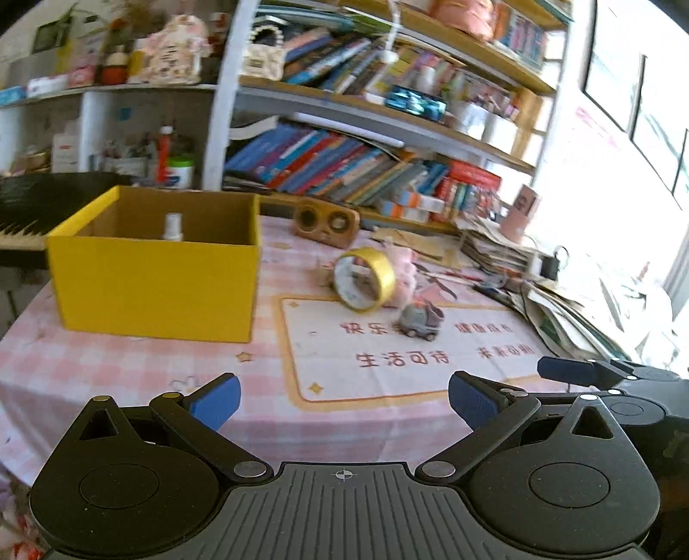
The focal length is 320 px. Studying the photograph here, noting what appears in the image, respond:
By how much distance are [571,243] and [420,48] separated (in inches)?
53.47

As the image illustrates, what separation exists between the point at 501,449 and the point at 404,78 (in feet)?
3.040

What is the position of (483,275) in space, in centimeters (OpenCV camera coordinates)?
(35.5, -5.7, 77.7)

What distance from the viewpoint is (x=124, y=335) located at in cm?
30.2

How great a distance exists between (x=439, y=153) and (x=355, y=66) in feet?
1.407

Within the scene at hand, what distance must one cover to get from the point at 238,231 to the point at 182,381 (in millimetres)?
281

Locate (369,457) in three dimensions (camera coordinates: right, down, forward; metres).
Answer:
(0.027, 0.180, 0.330)

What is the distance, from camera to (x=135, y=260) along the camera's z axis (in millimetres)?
263

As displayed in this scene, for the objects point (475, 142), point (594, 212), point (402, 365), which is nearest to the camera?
point (402, 365)

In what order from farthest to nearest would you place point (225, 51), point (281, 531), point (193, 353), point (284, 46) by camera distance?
point (284, 46)
point (225, 51)
point (193, 353)
point (281, 531)

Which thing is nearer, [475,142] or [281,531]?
[281,531]

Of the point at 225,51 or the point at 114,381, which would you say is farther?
the point at 225,51

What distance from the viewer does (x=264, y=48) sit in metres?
0.562

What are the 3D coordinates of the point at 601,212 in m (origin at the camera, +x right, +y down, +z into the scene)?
(1.504, -0.502, 1.400)

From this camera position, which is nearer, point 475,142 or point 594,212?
point 475,142

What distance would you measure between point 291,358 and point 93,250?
0.809 feet

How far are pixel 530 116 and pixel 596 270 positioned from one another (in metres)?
0.995

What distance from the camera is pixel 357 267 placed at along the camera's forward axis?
51.5cm

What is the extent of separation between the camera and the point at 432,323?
1.454ft

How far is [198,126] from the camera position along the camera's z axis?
827mm

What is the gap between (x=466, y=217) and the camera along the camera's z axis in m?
0.910

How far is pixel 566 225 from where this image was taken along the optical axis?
139.5cm

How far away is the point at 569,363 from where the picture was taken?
0.641 ft
